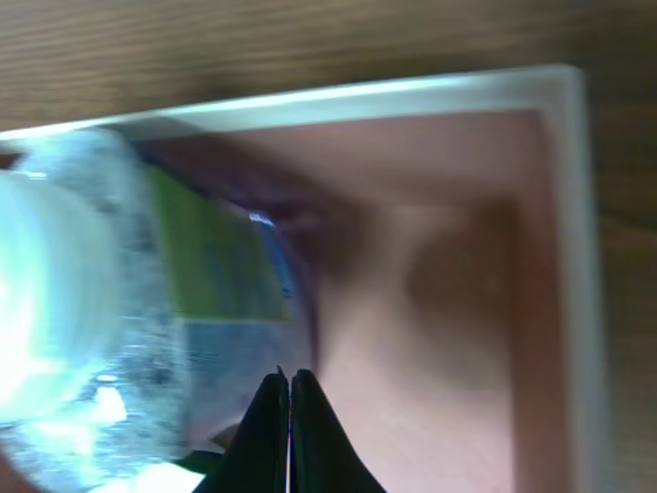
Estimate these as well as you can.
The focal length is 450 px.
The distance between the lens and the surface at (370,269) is 17.1cm.
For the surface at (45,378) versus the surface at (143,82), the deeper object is the surface at (143,82).
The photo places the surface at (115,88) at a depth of 22.6cm.
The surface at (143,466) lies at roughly 8.2cm from the camera.
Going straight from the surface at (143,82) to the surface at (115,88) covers 1.8cm.
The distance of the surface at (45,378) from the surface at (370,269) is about 12.0cm.
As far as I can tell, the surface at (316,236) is 17.9cm from the camera.
